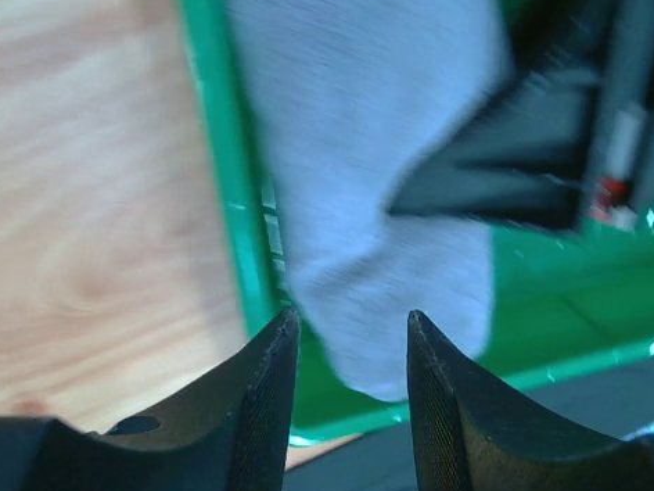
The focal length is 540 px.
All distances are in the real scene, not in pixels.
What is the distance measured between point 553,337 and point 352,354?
0.13 meters

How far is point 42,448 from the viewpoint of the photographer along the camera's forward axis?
34 millimetres

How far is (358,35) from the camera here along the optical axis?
169 mm

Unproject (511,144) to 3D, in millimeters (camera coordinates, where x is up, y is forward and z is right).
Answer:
(35, 184, 64)

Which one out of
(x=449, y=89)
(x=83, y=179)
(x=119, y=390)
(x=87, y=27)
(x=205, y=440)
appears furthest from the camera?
(x=119, y=390)

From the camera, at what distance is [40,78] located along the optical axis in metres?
0.23

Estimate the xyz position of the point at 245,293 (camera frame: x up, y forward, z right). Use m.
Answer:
(-0.019, 0.216, -0.032)

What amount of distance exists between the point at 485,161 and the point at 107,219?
172 mm

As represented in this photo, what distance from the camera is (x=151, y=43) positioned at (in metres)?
0.23

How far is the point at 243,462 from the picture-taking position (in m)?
0.07

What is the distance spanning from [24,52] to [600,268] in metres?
0.33

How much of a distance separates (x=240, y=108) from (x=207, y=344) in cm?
14.7

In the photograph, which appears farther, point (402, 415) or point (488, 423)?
point (402, 415)

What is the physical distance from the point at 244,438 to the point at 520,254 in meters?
0.27

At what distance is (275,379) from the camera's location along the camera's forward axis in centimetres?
10.2

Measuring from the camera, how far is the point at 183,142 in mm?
248

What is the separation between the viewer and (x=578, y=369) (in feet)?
0.90

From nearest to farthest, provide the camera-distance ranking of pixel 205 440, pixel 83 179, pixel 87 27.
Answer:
pixel 205 440
pixel 87 27
pixel 83 179

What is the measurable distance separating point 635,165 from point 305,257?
121 mm

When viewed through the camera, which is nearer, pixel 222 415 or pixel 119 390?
pixel 222 415

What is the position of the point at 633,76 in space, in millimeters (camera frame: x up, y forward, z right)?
(51, 156, 92)

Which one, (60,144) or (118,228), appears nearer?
(60,144)

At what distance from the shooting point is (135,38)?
0.744 feet
